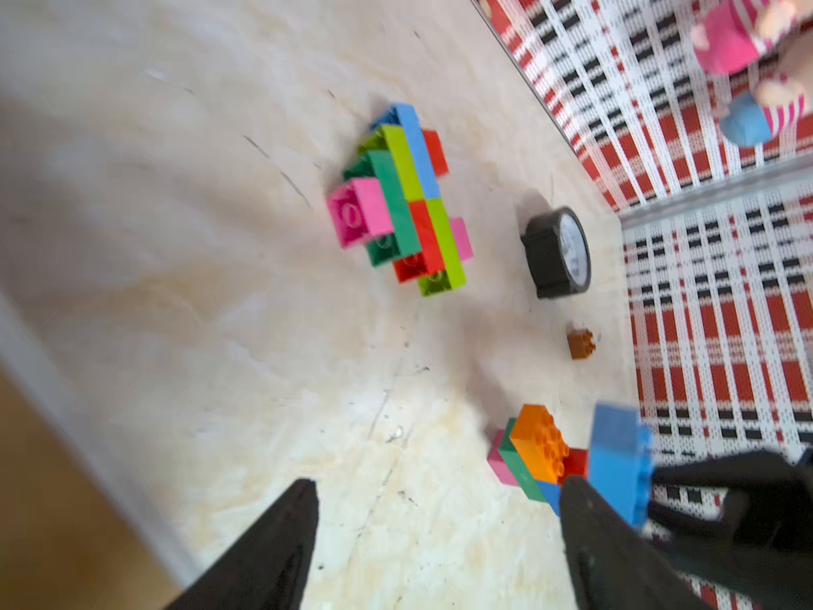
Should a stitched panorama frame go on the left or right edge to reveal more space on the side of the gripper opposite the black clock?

left

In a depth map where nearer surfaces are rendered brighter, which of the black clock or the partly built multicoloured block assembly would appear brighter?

the partly built multicoloured block assembly

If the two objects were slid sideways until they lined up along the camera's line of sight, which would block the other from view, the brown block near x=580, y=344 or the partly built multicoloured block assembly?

the partly built multicoloured block assembly

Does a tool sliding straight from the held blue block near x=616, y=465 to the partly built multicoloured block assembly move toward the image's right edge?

no

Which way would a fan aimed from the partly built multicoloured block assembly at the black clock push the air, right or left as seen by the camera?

right

